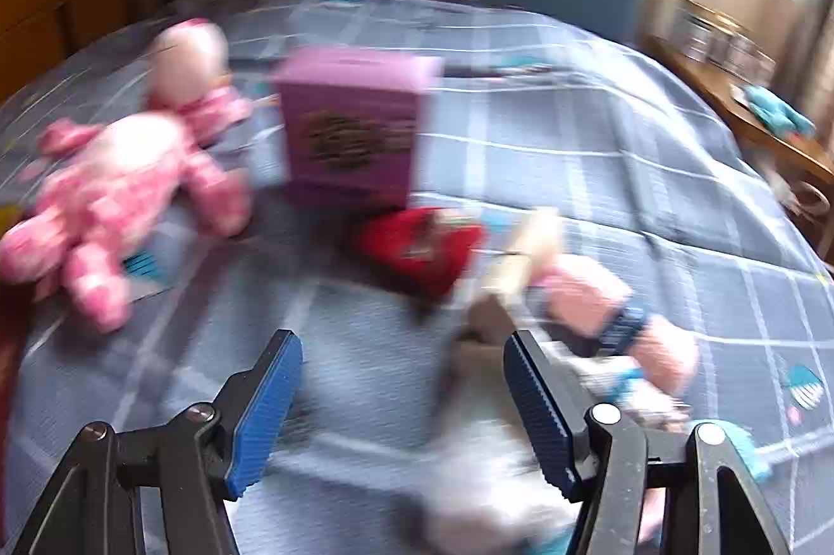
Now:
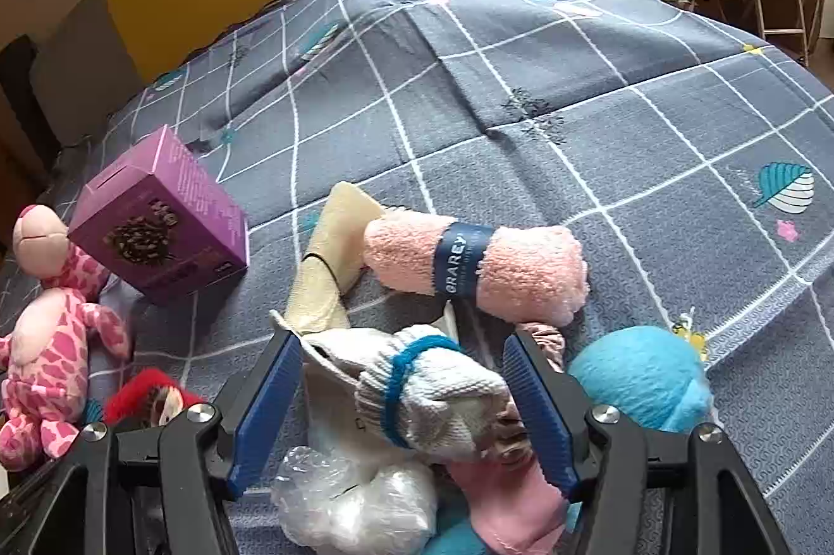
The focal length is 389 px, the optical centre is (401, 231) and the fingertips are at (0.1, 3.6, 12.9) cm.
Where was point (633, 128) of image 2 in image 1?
[733, 290]
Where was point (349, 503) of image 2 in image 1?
[521, 482]
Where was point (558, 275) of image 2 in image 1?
[684, 367]
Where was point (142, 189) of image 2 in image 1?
[396, 100]
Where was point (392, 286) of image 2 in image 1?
[563, 315]
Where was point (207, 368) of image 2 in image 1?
[337, 296]
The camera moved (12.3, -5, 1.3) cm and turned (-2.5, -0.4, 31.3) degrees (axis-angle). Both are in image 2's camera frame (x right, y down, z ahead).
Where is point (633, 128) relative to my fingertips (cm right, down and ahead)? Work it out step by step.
In image 1: (733, 290)
Lens distortion: too large to triangulate
Estimated depth ~ 25.5 cm
Right of the camera ~ 18.0 cm
Down from the camera ~ -8.0 cm
From the fingertips = (right, down, depth) - fingertips = (18.0, -8.0, 25.5) - (0.1, 3.6, 12.9) = (17.9, -11.6, 12.6) cm
Would the fingertips close on that exact spot? no
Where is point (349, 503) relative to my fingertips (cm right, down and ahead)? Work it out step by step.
In image 1: (521, 482)
Lens distortion: too large to triangulate
Estimated depth ~ 12.9 cm
Right of the camera ~ -2.1 cm
Down from the camera ~ 11.1 cm
From the fingertips = (right, down, depth) - fingertips = (-2.1, 11.1, 12.9) - (0.1, 3.6, 12.9) = (-2.2, 7.5, 0.0) cm
Would the fingertips close on that exact spot? no
